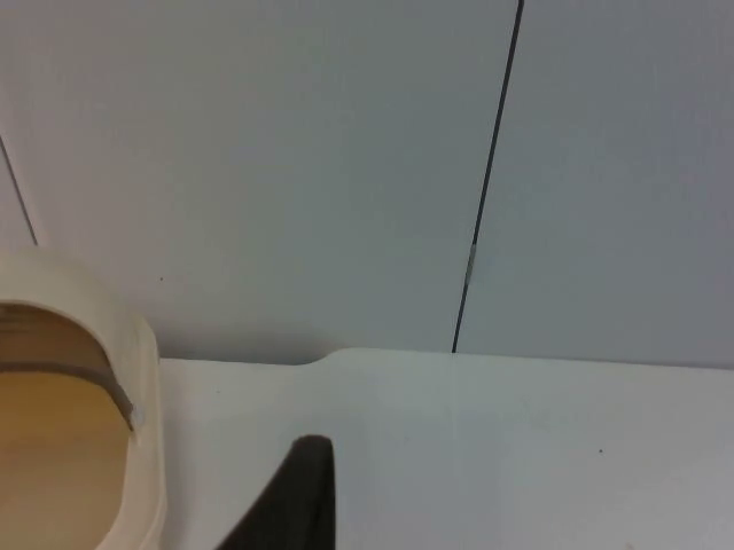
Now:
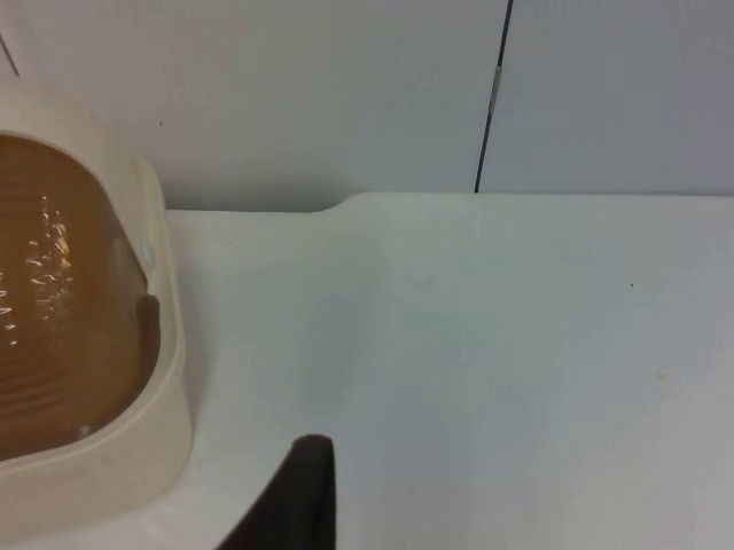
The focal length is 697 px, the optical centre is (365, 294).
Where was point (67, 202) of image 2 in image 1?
[70, 365]
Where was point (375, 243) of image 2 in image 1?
[356, 398]
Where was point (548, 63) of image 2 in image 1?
[517, 244]
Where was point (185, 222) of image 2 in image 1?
[174, 371]
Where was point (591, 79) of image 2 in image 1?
[556, 259]
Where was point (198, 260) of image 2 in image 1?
[184, 409]
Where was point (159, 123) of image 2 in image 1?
[160, 279]
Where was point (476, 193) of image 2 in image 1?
[453, 352]
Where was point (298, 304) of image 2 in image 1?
[279, 457]
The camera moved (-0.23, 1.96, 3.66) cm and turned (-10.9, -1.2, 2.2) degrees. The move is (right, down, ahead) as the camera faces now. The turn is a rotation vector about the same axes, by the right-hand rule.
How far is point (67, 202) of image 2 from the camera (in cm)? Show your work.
Same point in image 1: (70, 365)
Lens distortion: small
Corrected for the turn = (70, 365) rotated by (10.9, 1.2, -2.2) degrees = (88, 243)
Shift in y = 243 − 202 = 41 px
Pixels from centre = 243 − 294 = -51 px
Depth = (focal length × move down − pixels from centre × move ahead) ÷ shift = (697 × 1.96 − (-51) × 3.66) ÷ 41 = (1366.12 − (-186.66)) ÷ 41 = 1552.78 ÷ 41 = 37.9 cm
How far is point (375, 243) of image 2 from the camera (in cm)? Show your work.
Same point in image 1: (356, 398)
Lens distortion: small
Corrected for the turn = (356, 398) rotated by (10.9, 1.2, -2.2) degrees = (372, 265)
Shift in y = 265 − 243 = 22 px
Pixels from centre = 265 − 294 = -29 px
Depth = (focal length × move down − pixels from centre × move ahead) ÷ shift = (697 × 1.96 − (-29) × 3.66) ÷ 22 = (1366.12 − (-106.14)) ÷ 22 = 1472.26 ÷ 22 = 66.9 cm
